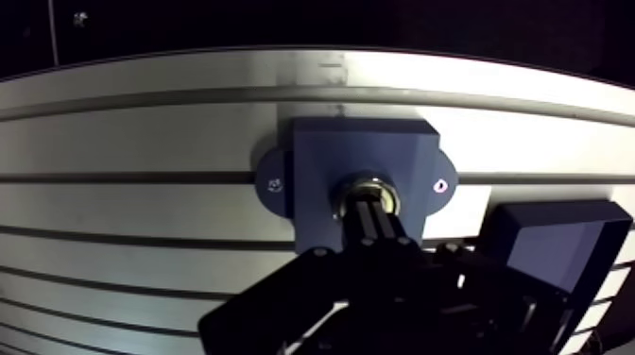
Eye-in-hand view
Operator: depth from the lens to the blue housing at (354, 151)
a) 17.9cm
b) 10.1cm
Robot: a
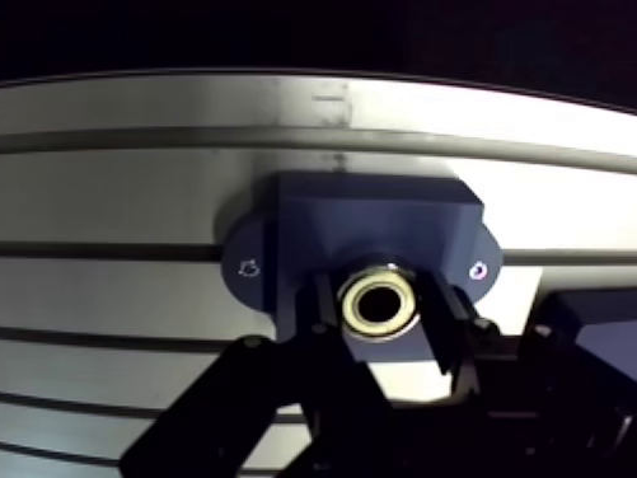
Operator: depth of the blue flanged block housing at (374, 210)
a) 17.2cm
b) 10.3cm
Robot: a
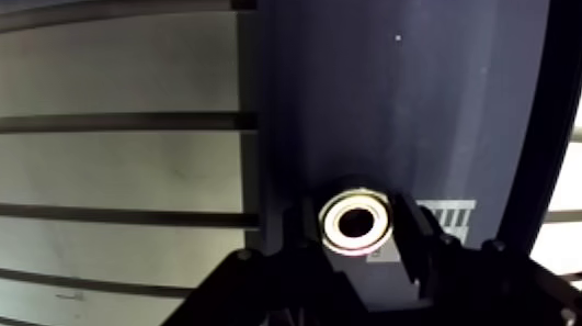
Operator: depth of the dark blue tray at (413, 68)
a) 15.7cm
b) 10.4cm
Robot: a
